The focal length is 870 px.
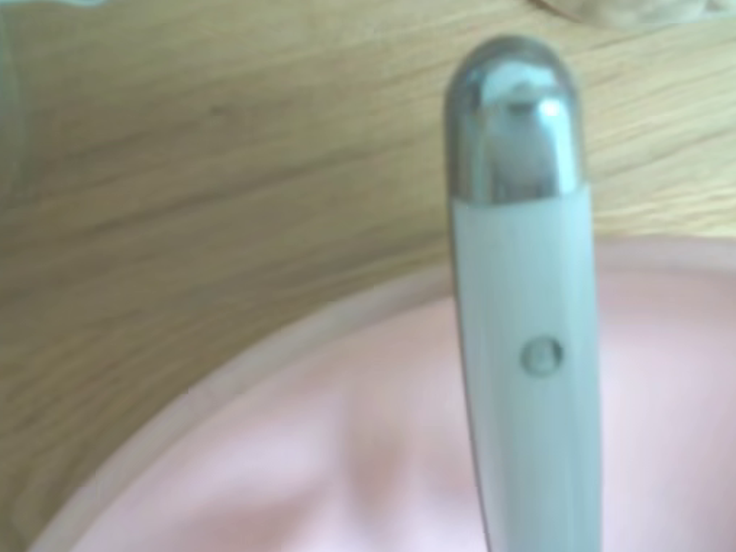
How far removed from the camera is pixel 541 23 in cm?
21.7

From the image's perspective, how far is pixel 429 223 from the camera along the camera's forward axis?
8.39 inches

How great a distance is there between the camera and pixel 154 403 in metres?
0.208

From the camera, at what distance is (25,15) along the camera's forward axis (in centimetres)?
21.2

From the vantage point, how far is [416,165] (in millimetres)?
214

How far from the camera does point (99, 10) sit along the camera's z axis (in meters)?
0.213

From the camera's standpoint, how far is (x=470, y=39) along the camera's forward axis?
0.215 metres

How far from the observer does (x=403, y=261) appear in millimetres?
212
